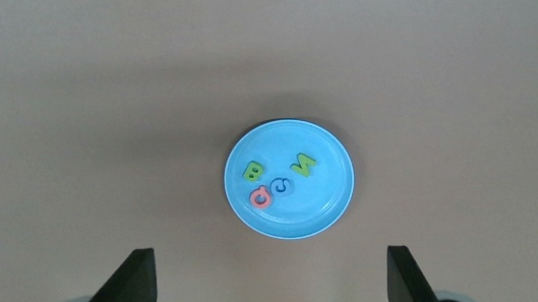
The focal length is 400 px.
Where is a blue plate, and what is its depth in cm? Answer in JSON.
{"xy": [289, 170], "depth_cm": 61.7}
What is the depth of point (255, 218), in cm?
62.8
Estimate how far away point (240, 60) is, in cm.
58.0
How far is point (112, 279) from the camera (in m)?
0.122
